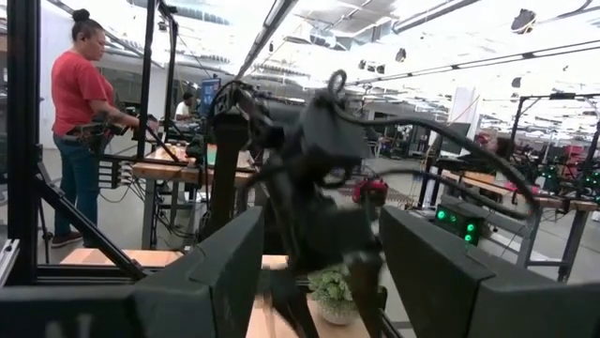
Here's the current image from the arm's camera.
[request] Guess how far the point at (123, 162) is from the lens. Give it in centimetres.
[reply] 190.4 cm
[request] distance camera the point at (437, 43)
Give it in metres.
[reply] 4.762 m
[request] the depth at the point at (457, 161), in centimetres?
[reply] 352.7 cm
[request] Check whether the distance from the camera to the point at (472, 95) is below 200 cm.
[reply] nope
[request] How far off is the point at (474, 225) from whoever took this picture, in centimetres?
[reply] 330.9 cm
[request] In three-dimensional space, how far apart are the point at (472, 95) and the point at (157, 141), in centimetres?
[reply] 434.4 cm
